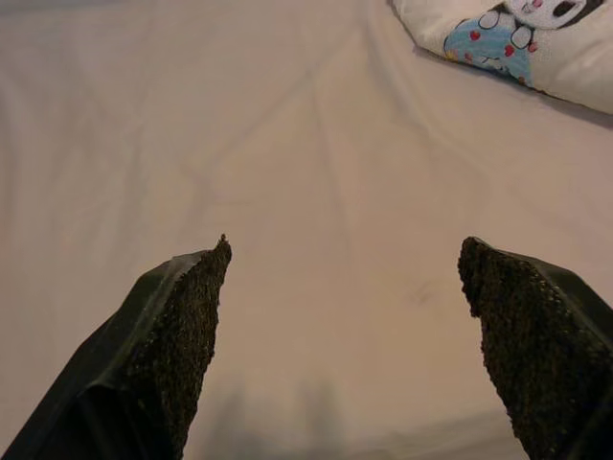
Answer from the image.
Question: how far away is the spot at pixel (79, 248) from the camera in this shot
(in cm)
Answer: 45 cm

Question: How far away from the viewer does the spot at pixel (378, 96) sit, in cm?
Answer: 53 cm

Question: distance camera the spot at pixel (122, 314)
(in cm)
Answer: 7 cm

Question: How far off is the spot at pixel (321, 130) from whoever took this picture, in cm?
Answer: 51 cm

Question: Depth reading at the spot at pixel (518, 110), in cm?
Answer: 48 cm

